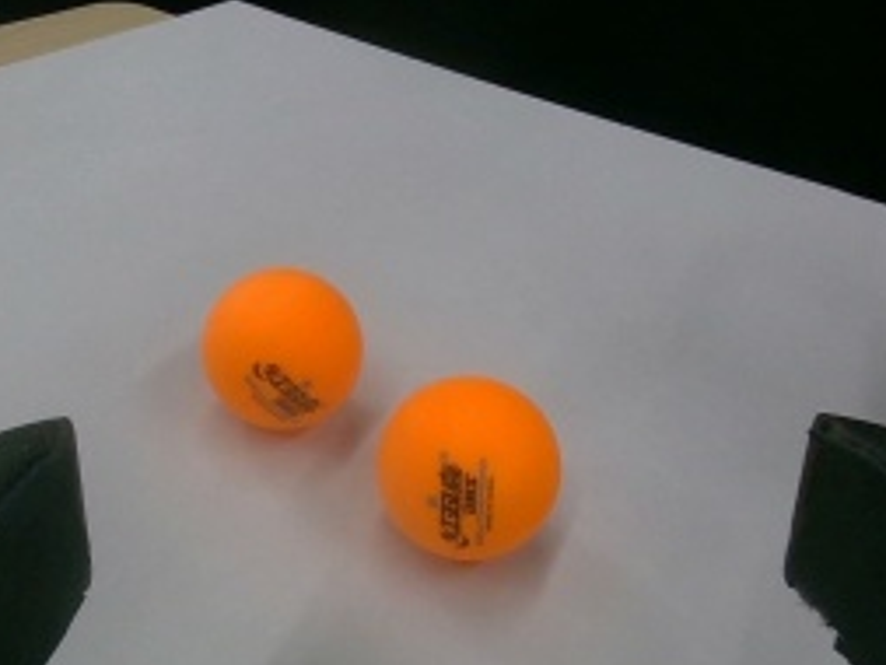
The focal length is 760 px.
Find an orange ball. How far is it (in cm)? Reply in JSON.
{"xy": [471, 456], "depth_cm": 15.0}
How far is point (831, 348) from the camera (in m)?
0.25
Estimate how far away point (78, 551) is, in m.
0.08
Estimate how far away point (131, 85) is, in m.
0.35
